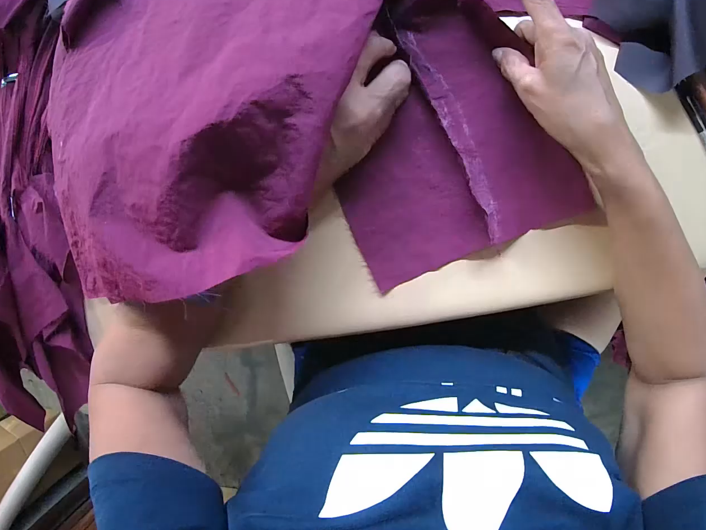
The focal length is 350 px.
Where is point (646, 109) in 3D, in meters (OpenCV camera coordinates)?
(0.225, -0.129, 0.176)

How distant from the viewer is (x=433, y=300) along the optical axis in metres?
0.22

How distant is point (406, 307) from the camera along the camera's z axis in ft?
0.74

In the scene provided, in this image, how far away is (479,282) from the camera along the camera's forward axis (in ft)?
0.70

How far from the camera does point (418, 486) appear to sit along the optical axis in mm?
148

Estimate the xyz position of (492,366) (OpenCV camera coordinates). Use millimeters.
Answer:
(100, 73, 227)

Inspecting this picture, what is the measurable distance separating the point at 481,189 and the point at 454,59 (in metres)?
0.10

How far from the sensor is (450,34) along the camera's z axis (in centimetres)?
19.3

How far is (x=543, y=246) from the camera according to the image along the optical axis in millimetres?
206

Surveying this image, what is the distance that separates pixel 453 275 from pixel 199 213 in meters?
0.16

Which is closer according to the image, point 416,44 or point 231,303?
point 416,44

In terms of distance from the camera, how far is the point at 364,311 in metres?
0.23

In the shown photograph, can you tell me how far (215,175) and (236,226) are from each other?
2.8cm

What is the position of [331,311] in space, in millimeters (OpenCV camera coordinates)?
(-15, 32, 233)

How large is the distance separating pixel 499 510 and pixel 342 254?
186mm

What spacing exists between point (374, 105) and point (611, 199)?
0.14 m

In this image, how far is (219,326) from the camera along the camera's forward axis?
238 millimetres

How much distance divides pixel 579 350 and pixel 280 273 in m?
0.34

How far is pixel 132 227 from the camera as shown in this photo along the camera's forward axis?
0.509 ft
